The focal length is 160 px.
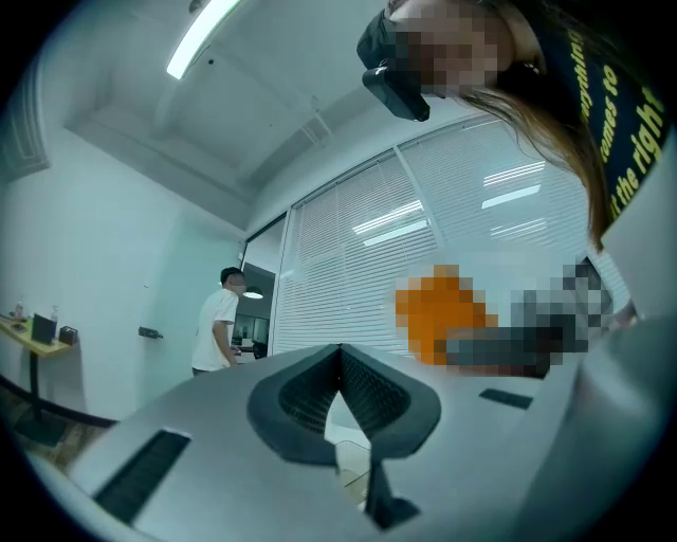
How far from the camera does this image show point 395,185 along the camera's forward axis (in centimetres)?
90.1

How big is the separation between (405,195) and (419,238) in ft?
1.016

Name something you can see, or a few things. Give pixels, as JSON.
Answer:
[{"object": "person", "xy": [217, 317]}]

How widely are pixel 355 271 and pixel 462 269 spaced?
50.8 cm

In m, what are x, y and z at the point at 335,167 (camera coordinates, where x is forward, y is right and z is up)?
(1.291, -0.027, 0.933)

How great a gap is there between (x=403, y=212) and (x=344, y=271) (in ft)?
1.526

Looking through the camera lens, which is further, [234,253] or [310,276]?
[234,253]

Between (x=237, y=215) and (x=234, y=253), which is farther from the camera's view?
(x=237, y=215)

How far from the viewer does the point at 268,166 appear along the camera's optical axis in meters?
2.110

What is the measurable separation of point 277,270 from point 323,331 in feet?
2.177

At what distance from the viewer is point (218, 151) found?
1697 millimetres

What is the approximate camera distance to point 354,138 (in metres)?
1.342

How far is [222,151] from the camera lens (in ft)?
5.649

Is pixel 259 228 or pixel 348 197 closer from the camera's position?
pixel 348 197

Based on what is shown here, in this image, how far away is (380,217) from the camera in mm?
884

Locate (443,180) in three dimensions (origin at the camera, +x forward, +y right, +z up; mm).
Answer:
(718, 578, 501)

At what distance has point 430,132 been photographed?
2.780 ft

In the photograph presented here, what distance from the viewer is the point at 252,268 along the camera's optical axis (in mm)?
2316
